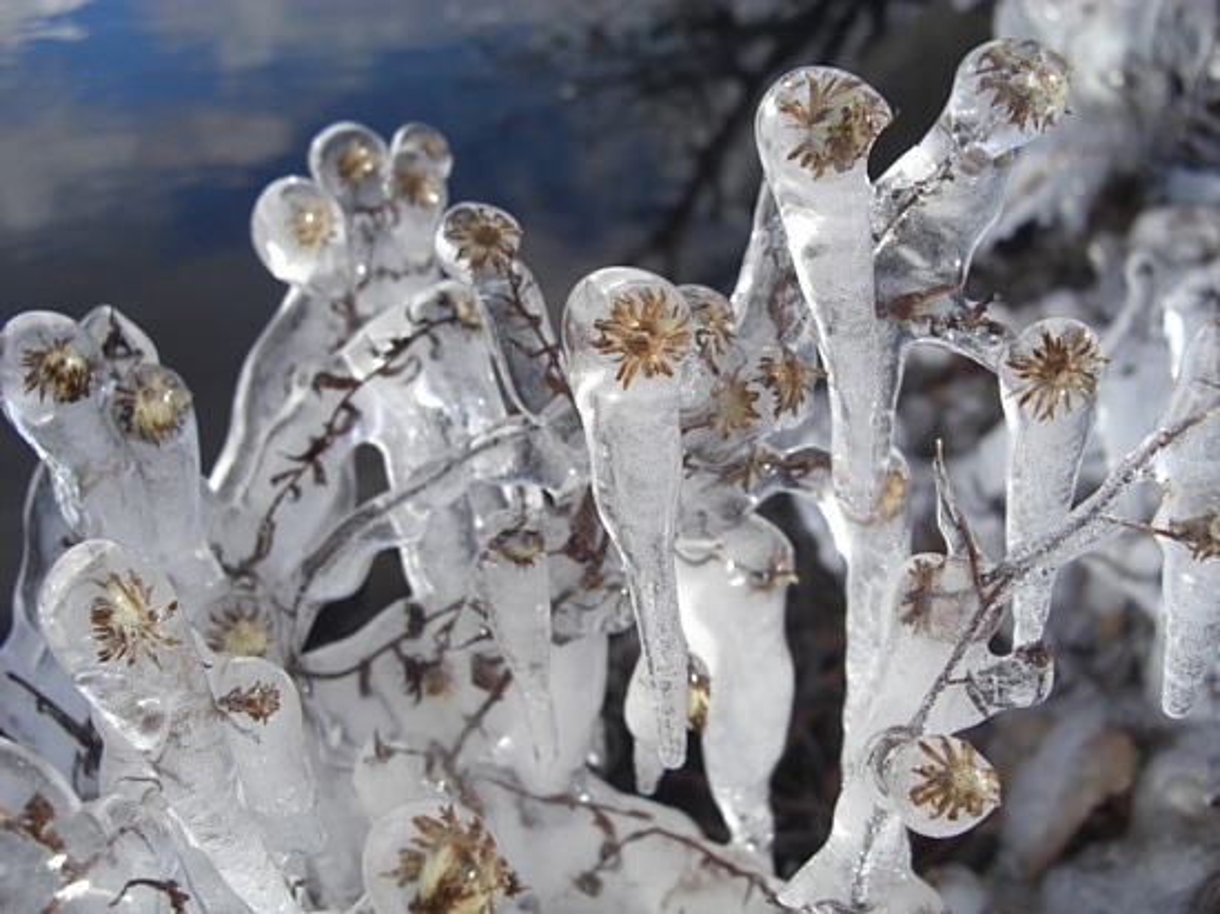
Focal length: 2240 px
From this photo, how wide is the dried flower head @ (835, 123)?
0.6 in

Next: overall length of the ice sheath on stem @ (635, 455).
3.0 in

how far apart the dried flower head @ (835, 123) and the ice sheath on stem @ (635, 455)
2.4 in

